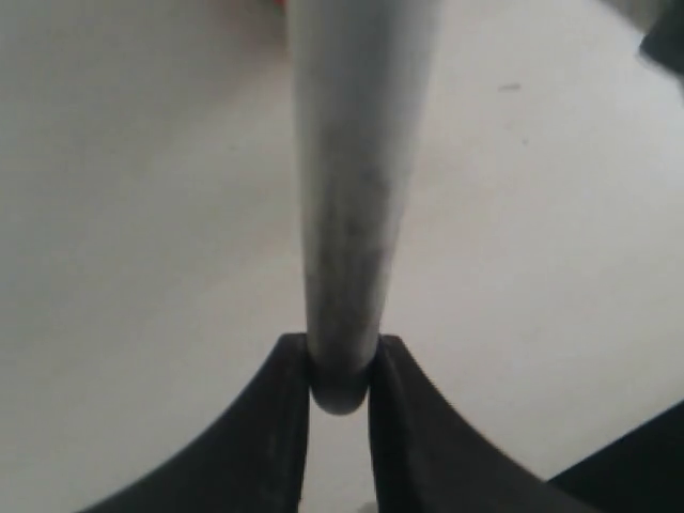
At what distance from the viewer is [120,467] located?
0.279 m

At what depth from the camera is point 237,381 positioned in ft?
0.943

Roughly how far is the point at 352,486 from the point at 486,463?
0.254 m

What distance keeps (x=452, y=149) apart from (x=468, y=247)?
58 millimetres

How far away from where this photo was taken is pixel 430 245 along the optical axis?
0.303m

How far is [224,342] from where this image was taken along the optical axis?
28.6 cm

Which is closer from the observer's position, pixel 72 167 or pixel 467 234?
pixel 72 167

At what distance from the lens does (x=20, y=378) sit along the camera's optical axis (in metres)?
0.271

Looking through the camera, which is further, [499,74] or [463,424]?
[499,74]

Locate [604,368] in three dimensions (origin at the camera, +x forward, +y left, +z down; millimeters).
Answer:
(320, -159, 82)

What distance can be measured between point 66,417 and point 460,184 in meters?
0.246

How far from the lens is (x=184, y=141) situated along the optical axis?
280 millimetres

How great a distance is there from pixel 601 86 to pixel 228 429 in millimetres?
317

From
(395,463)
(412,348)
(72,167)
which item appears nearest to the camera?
(395,463)

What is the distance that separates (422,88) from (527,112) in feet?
0.231

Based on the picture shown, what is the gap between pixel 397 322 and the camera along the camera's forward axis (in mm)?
300

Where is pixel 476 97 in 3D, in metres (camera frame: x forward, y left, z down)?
(0.304, -0.079, -0.078)

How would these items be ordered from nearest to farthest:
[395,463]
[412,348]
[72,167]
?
1. [395,463]
2. [72,167]
3. [412,348]

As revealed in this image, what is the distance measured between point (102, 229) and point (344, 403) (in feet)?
0.688

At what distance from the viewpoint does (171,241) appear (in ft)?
0.921

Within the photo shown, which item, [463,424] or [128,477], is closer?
[463,424]

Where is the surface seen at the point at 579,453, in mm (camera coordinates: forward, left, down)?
(317, -143, 132)

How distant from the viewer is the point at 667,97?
1.063 feet
